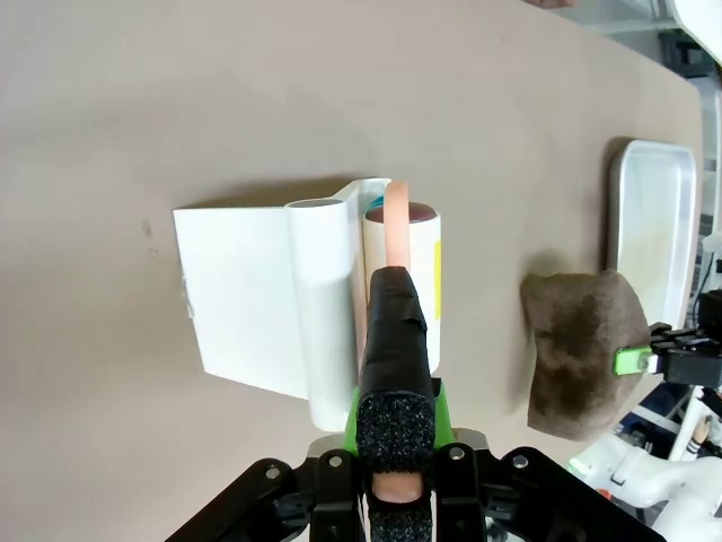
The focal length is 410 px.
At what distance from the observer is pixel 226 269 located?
20.6 cm

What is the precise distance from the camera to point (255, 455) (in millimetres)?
276

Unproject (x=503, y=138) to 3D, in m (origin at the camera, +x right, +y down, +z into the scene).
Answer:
(0.118, -0.115, 0.313)

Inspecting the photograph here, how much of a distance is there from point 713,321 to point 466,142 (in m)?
0.290

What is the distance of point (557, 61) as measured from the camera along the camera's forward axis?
12.87 inches

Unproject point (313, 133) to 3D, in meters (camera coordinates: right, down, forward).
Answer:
(-0.030, -0.089, 0.242)

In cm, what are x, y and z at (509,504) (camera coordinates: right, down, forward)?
(3.8, 5.7, 8.8)

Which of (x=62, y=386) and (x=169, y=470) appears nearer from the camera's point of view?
(x=62, y=386)

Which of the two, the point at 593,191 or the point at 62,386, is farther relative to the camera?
the point at 593,191

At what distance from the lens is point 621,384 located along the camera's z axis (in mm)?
314

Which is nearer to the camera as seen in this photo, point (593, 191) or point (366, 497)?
point (366, 497)

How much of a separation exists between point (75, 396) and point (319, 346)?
0.172 meters

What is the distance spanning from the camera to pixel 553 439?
1.569 ft

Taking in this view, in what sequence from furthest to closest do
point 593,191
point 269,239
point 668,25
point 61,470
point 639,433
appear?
point 639,433, point 668,25, point 593,191, point 61,470, point 269,239

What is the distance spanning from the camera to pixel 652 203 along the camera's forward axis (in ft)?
1.544

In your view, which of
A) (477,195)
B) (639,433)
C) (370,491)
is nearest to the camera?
(370,491)

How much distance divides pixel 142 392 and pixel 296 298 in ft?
0.456

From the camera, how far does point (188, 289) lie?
22.5cm

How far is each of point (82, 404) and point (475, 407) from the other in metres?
0.335

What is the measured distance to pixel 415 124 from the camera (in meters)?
0.273

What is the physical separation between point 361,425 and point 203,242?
152 mm

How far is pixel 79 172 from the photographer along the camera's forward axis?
7.20 inches

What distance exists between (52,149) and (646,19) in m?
1.240
